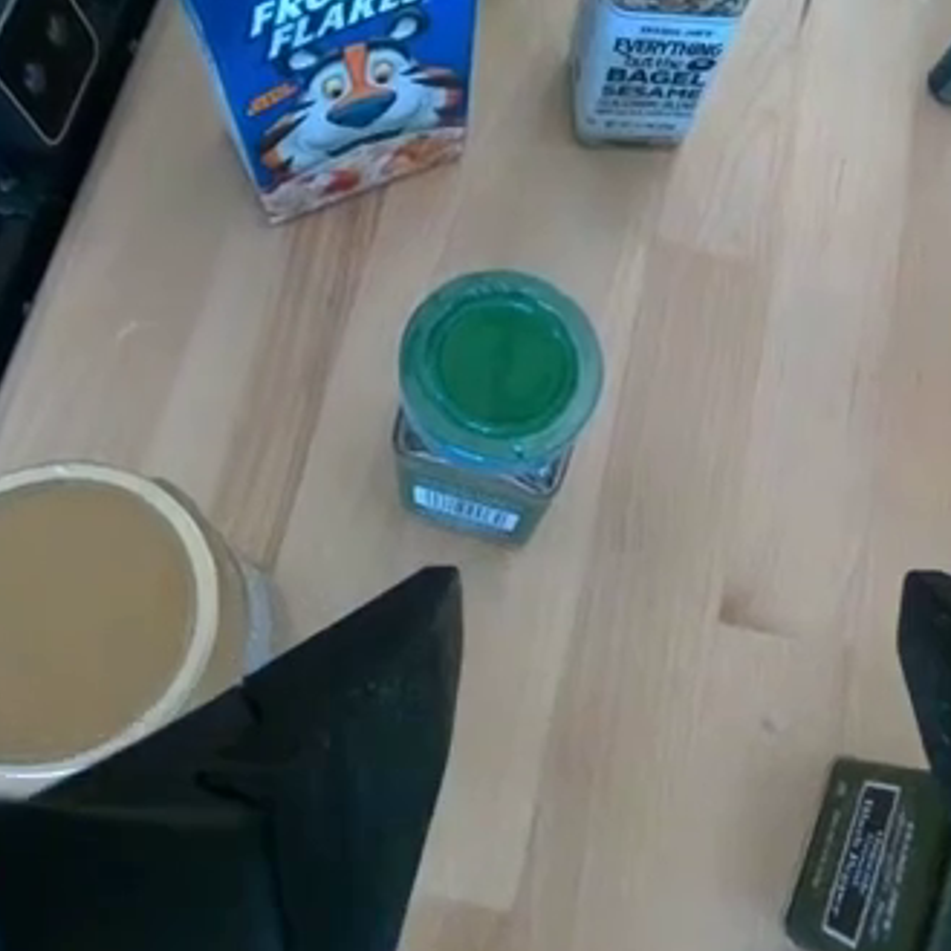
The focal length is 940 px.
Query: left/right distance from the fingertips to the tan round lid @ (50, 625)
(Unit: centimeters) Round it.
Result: Best guess: 11 cm to the left.
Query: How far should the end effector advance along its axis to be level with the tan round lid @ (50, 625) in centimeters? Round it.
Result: 5 cm or so.
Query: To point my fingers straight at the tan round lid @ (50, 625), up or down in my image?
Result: Go down to aim at the tan round lid @ (50, 625).
